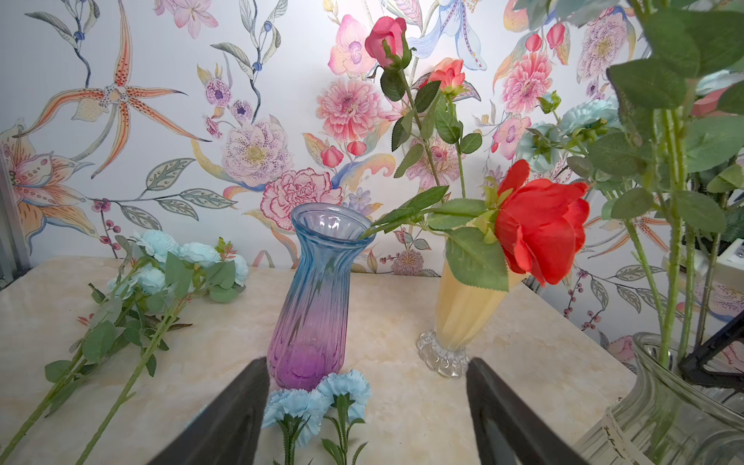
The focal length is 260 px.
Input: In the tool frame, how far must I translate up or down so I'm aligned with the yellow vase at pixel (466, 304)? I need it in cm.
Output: 17.6 cm down
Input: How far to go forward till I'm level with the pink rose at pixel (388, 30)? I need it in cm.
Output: approx. 33.0 cm
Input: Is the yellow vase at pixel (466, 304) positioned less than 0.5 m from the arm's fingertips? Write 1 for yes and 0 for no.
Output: 1
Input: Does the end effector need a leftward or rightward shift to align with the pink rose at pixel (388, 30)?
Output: right
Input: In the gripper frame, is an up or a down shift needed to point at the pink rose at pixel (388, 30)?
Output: up
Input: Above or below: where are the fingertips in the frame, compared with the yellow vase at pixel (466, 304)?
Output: below
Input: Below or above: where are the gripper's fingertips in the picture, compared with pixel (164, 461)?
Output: above
